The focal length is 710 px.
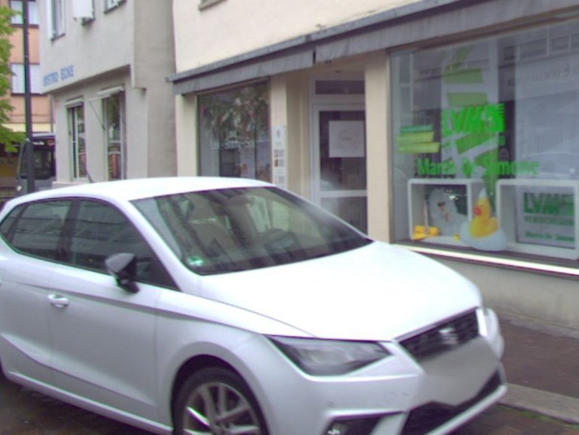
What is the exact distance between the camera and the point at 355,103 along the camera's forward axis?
996cm

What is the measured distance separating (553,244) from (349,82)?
4328 millimetres

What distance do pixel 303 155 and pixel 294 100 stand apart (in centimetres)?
74

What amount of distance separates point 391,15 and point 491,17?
145 cm

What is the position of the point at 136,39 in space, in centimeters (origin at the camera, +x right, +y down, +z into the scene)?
(-287, -331, 1401)

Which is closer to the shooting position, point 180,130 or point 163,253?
point 163,253

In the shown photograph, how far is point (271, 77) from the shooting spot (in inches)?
398

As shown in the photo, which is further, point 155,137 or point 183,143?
point 155,137

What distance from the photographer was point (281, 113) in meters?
9.96

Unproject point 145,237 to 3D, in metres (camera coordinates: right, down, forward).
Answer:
(-0.73, 0.09, 3.87)

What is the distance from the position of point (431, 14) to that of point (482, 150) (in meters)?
1.46

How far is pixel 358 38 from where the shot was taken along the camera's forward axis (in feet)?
25.5

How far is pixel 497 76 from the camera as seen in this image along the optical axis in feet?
22.6

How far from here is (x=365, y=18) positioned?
8.06 meters

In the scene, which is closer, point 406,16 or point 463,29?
point 463,29

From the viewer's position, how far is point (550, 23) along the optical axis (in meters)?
6.06

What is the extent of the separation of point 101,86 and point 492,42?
37.4 feet

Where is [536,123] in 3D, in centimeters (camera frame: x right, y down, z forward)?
(234, -86, 651)

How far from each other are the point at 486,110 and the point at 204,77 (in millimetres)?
6476

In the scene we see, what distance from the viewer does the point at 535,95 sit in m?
6.50

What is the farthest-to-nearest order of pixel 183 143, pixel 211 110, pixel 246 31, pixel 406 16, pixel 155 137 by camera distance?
pixel 155 137
pixel 183 143
pixel 211 110
pixel 246 31
pixel 406 16

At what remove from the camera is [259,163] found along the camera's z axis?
13.5 m

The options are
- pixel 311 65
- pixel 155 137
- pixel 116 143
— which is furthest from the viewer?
pixel 116 143
